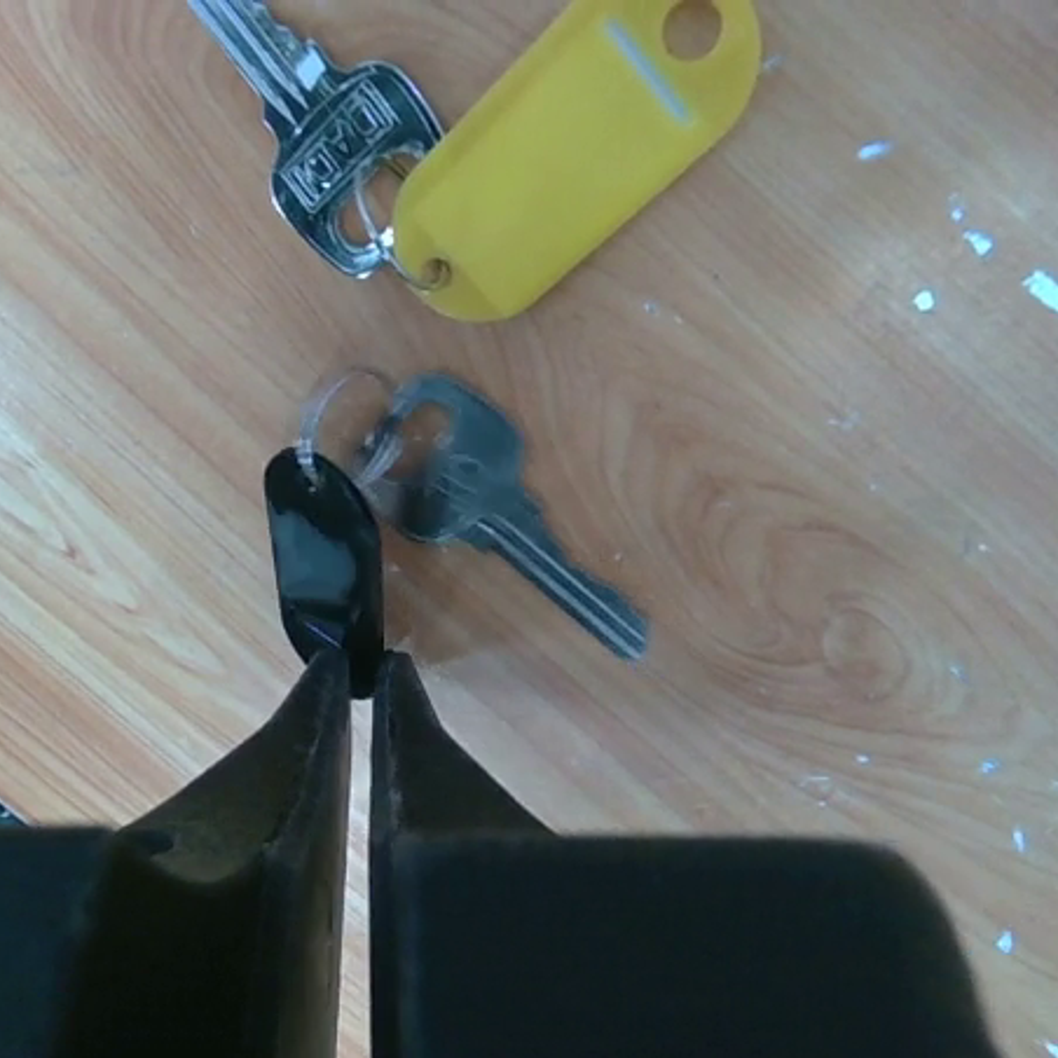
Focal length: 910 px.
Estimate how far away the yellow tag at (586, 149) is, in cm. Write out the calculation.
True size ~ 2.2 cm
Edge pixels: (512, 66), (640, 209)
Size in pixels = sqrt((640 - 512)**2 + (209 - 66)**2) = 192 px
Distance from the camera = focal length * true size / size in pixels = 910 * 2.2 / 192 = 10.4 cm
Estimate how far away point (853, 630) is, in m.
0.126
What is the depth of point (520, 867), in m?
0.033
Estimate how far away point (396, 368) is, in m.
0.130
